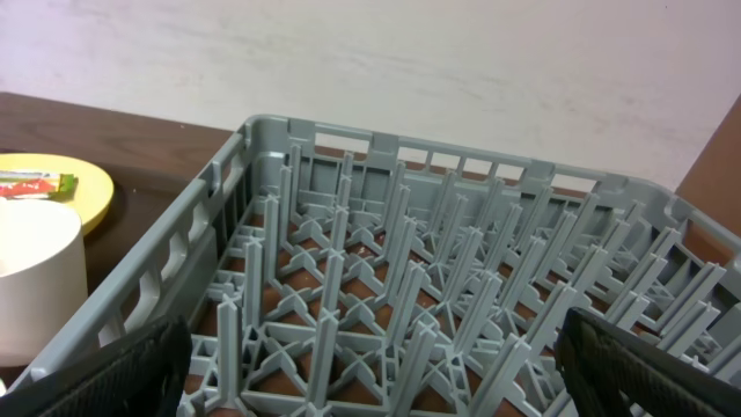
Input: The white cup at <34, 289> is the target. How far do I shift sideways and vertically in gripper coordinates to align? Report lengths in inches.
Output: It's 7.3 in left and 2.2 in down.
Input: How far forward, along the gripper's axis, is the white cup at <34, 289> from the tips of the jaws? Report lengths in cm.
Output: Roughly 9.6 cm.
